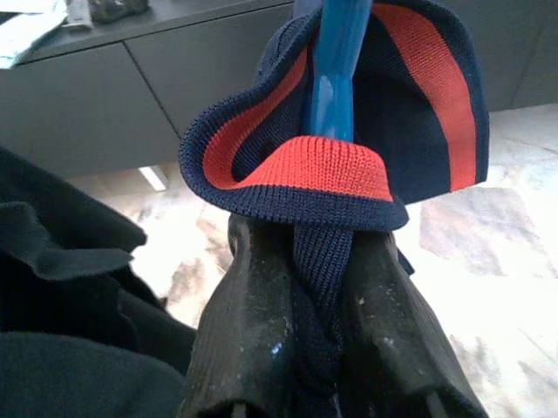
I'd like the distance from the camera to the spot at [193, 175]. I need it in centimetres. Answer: approximately 6.8 centimetres
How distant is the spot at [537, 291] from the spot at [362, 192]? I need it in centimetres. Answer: approximately 90.0 centimetres
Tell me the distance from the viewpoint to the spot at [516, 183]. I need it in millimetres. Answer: approximately 912 millimetres
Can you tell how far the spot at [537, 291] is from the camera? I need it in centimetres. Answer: approximately 75.8 centimetres
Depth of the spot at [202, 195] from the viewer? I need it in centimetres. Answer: approximately 6.6 centimetres
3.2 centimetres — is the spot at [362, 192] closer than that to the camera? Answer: no
